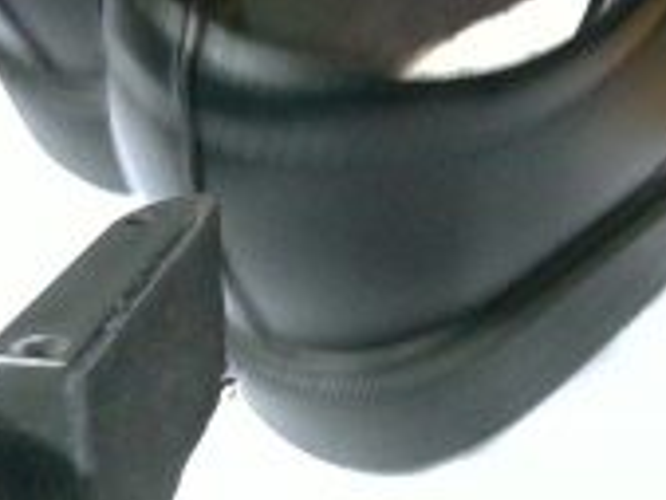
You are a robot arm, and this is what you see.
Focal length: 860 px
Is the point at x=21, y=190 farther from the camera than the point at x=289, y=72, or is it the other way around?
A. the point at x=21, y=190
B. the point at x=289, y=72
A.
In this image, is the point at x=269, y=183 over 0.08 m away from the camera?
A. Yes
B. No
A.
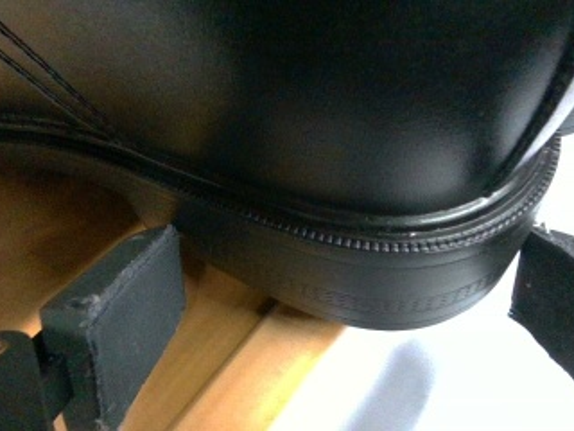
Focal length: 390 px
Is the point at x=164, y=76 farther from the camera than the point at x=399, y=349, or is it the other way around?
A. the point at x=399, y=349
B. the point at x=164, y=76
A.
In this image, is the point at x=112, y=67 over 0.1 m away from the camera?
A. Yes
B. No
B.
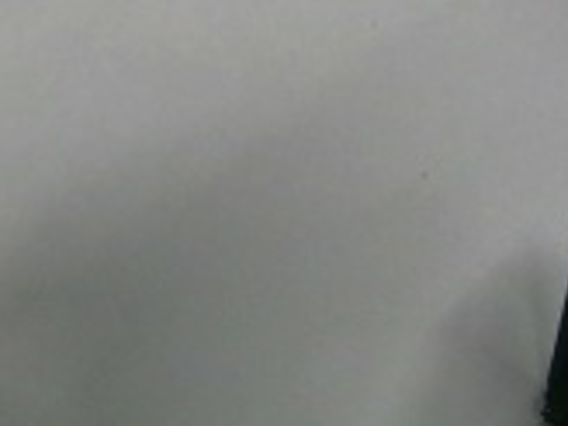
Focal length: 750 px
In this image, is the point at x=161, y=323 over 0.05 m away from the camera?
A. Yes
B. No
A.
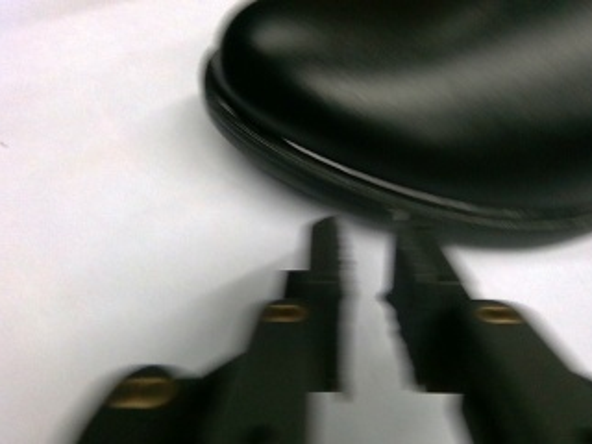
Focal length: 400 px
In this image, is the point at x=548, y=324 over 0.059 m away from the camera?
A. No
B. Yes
B.
